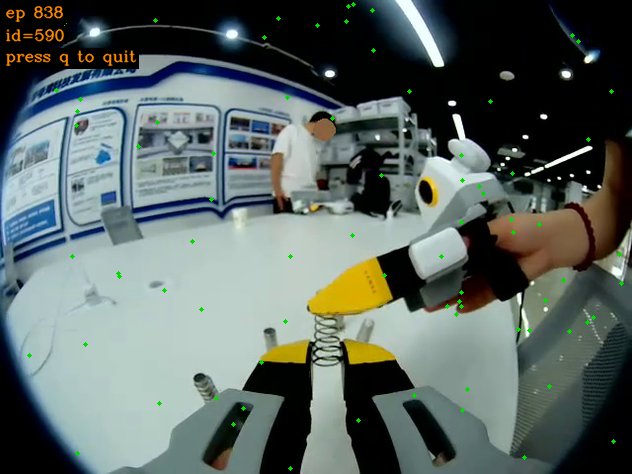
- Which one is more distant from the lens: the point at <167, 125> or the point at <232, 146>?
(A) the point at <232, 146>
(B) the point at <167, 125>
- (A) the point at <232, 146>
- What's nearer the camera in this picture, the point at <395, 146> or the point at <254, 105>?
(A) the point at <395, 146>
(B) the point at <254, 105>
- (B) the point at <254, 105>
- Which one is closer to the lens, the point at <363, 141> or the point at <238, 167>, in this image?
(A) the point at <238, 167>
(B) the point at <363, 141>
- (A) the point at <238, 167>
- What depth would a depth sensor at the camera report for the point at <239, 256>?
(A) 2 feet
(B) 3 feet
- (A) 2 feet
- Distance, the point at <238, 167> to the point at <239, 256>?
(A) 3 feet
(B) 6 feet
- (B) 6 feet
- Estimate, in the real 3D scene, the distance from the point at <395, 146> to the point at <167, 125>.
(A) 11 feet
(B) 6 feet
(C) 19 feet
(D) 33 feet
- (A) 11 feet
